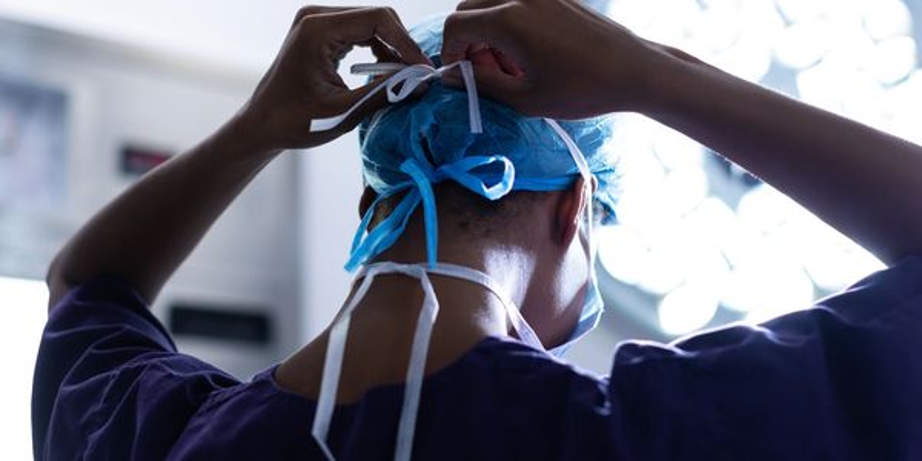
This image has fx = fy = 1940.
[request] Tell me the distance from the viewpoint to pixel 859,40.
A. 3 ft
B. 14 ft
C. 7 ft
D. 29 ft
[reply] C. 7 ft
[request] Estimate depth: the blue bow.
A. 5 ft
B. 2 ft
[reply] A. 5 ft
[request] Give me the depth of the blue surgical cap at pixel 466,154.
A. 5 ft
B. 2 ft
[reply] A. 5 ft
